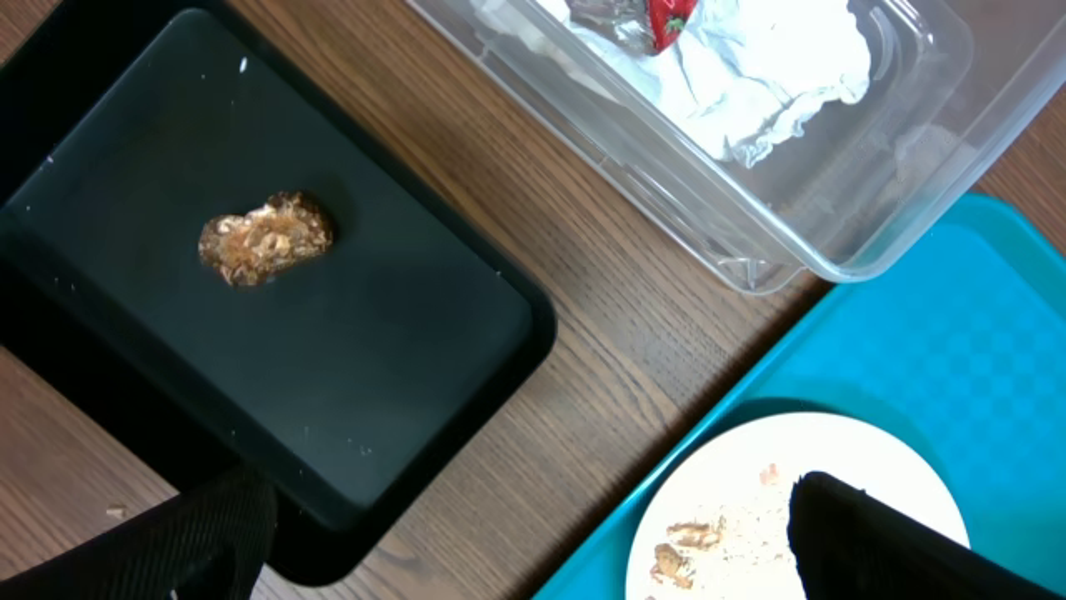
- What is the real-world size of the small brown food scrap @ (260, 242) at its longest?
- ~6.3 cm
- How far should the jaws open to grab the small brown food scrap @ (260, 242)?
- ~3.1 cm
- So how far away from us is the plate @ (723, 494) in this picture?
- ~29.7 cm
